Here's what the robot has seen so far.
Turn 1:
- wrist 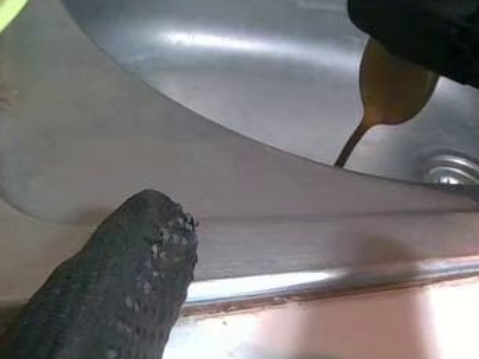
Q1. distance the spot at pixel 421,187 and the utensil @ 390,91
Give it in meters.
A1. 0.077 m

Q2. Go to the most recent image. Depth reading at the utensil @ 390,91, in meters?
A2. 0.216 m

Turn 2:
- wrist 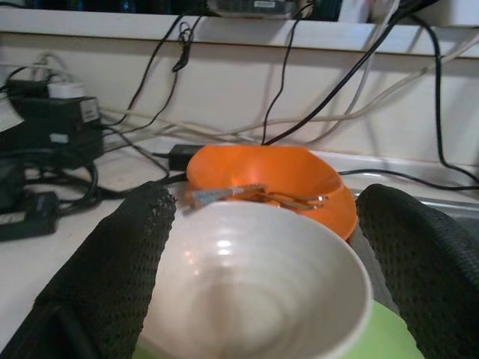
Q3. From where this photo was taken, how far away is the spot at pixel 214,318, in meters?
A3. 0.221 m

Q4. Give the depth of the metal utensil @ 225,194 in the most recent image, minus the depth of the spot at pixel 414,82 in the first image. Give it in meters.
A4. 0.077 m

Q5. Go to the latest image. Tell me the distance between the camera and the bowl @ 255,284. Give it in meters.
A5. 0.244 m

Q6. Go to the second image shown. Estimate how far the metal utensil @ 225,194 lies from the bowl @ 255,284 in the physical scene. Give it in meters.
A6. 0.086 m

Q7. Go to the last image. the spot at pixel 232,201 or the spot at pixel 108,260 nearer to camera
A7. the spot at pixel 108,260

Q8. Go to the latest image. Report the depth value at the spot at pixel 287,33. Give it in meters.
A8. 0.435 m

